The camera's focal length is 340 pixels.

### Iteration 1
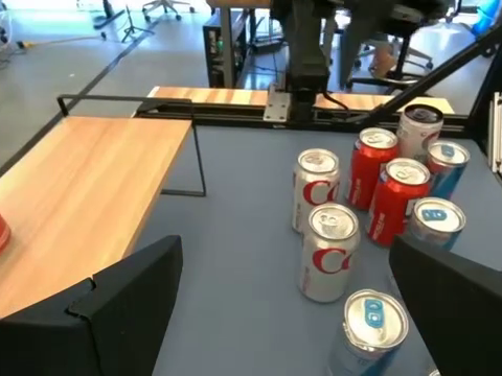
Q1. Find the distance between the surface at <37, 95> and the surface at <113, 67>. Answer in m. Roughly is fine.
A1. ~0.7 m.

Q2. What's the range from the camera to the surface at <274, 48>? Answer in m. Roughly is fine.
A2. ~3.1 m.

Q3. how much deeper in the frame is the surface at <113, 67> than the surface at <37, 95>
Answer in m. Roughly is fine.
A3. ~0.4 m.

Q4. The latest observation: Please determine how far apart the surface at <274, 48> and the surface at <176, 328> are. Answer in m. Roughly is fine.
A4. ~3.1 m.

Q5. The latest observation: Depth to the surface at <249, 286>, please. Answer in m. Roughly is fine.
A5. ~0.5 m.


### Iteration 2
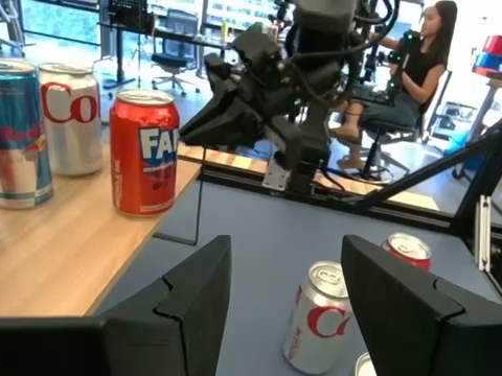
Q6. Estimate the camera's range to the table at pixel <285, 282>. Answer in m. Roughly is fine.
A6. ~0.5 m.

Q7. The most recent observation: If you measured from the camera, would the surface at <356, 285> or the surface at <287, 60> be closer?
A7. The surface at <356, 285>.

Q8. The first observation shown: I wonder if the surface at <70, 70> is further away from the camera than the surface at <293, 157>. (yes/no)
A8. Yes.

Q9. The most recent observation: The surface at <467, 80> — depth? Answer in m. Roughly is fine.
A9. ~3.8 m.

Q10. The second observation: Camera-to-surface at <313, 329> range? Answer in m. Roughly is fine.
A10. ~0.4 m.

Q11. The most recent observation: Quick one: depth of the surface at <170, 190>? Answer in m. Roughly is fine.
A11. ~0.4 m.

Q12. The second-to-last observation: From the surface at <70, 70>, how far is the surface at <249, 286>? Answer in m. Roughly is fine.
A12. ~3.3 m.

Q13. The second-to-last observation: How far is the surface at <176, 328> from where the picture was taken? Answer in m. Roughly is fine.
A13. ~0.4 m.

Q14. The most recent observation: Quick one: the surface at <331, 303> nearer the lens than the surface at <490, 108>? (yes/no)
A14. Yes.

